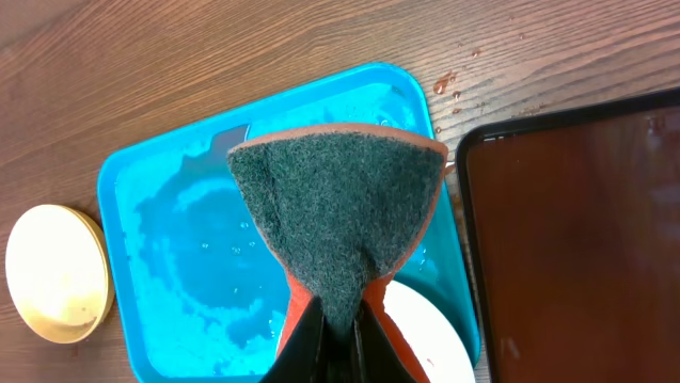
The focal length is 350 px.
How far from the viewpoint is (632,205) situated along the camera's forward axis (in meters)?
0.269

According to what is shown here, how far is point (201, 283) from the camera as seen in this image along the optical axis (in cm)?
40.4

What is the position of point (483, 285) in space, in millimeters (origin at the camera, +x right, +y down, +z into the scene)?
(125, 82, 303)

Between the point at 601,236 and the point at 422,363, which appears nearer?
the point at 601,236

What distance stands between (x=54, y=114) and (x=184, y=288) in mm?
316

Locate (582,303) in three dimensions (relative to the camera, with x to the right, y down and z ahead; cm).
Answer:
(19.7, 9.1, 28.1)

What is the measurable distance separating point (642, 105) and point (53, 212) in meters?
0.648

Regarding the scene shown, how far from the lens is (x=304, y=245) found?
0.287 feet

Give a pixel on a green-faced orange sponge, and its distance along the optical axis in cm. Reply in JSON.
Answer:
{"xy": [335, 203], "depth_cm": 8.5}

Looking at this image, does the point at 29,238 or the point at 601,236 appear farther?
the point at 29,238

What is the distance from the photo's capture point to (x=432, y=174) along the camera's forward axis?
0.090m

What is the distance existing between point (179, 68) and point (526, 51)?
36.6cm

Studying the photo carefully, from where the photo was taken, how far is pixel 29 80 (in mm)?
492

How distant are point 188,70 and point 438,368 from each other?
0.411 m

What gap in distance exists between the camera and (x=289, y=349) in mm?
66

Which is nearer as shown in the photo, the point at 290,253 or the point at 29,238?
the point at 290,253

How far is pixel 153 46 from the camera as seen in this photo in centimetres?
41.7

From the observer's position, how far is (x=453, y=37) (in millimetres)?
309
